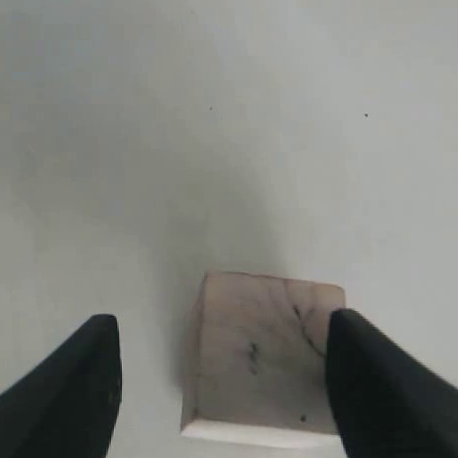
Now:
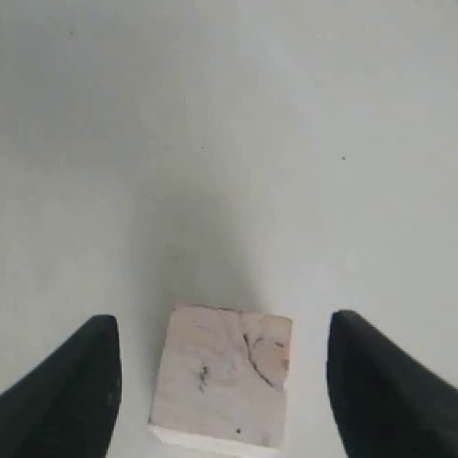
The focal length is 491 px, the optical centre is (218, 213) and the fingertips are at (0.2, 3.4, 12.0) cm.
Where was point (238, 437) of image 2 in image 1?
[305, 426]
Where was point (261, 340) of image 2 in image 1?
[315, 312]
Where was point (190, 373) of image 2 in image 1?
[237, 353]
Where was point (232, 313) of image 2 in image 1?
[277, 282]
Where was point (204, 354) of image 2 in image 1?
[251, 330]
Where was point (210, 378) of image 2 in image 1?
[262, 358]
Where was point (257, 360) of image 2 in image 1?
[313, 335]
